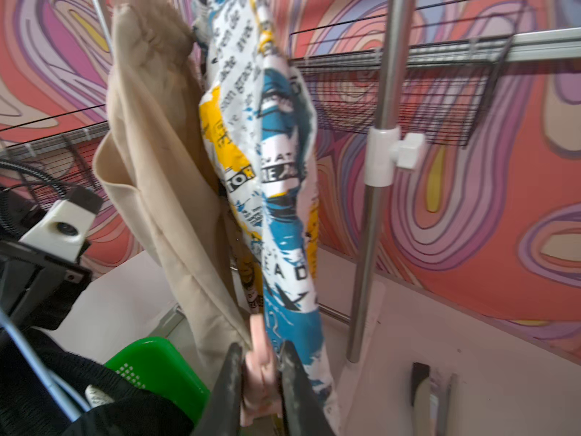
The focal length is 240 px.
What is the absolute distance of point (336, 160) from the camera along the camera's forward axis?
650 mm

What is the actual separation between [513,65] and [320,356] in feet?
1.581

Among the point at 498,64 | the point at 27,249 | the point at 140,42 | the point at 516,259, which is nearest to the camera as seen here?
the point at 140,42

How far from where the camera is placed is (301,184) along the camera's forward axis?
138mm

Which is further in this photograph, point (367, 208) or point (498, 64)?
point (498, 64)

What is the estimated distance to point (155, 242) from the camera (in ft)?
0.648

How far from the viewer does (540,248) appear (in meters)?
0.477

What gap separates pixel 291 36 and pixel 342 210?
422 mm

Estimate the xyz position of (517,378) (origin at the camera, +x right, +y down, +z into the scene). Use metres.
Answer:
(0.375, 0.250, 0.463)

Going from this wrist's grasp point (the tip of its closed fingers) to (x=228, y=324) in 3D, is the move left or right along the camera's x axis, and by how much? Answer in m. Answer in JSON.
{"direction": "left", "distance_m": 0.055}

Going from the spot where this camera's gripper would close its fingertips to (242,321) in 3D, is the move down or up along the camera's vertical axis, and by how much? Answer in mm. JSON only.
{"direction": "down", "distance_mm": 55}

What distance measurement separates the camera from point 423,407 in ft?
1.318

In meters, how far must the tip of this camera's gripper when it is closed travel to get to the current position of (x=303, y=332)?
0.055

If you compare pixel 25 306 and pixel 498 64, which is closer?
pixel 25 306

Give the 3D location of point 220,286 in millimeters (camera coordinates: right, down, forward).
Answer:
(-70, 63, 232)

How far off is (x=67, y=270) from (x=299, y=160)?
28.2 centimetres

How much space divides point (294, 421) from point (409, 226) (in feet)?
1.979

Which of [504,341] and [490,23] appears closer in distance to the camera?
[490,23]

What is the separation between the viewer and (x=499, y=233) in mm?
504

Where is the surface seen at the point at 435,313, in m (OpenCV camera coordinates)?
(0.301, 0.189, 0.562)

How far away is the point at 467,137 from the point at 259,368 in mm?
532

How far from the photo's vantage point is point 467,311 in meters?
0.575

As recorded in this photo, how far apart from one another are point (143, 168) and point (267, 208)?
0.335 feet

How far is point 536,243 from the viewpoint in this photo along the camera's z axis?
1.567 feet

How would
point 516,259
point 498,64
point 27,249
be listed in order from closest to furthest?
point 27,249
point 498,64
point 516,259

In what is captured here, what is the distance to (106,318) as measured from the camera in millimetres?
565

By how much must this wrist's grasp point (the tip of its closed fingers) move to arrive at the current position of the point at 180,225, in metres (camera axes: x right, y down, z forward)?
(-0.079, -0.045, 0.096)
